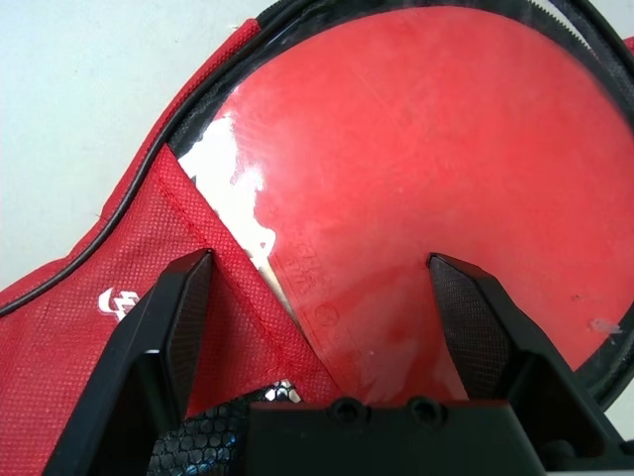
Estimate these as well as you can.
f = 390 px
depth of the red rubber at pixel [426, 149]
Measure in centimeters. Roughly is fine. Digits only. 15
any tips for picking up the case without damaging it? Grip it gently by the fabric edge and avoid scraping the smooth, shiny part with the fingertips.
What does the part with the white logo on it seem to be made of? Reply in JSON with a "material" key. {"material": "woven fabric"}
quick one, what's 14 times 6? 14 times 6 is 84.
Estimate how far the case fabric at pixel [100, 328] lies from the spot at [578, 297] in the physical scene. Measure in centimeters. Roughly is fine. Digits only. 17
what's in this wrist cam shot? A black gripper is over a zippered case with red fabric and a rounded red surface, lying on a pale tabletop.
